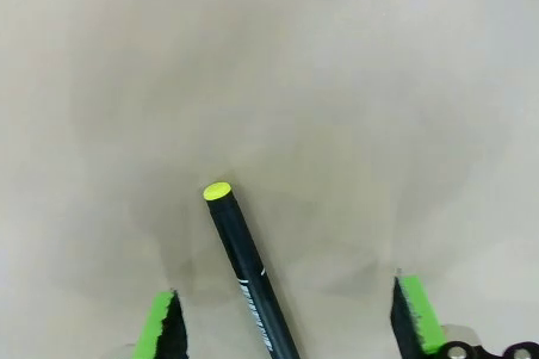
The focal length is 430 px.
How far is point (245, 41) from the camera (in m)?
0.13
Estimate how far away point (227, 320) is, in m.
0.16
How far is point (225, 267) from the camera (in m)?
0.15
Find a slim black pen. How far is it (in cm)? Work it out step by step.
Location: (259, 299)
Edge pixels: (251, 312), (278, 301)
Size in pixels = sqrt((278 - 251)^2 + (312 - 301)^2) = 29 px
Physical size ≈ 1.0 cm
Distance from the camera = focal length * physical size / size in pixels = 430 * 1.0 / 29 = 14.8 cm
